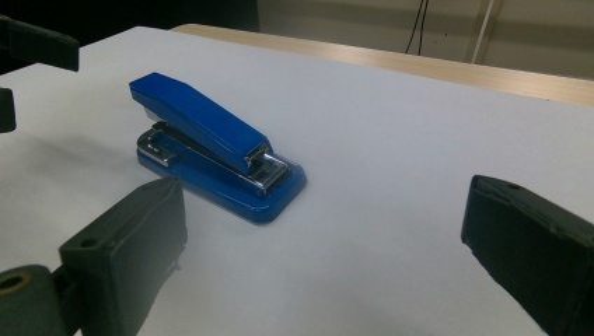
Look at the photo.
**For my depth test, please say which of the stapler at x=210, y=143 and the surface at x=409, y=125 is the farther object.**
The surface at x=409, y=125

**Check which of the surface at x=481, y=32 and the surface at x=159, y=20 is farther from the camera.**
The surface at x=481, y=32

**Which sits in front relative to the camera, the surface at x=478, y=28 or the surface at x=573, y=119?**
The surface at x=573, y=119

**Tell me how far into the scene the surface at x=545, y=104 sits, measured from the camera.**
24.7 cm

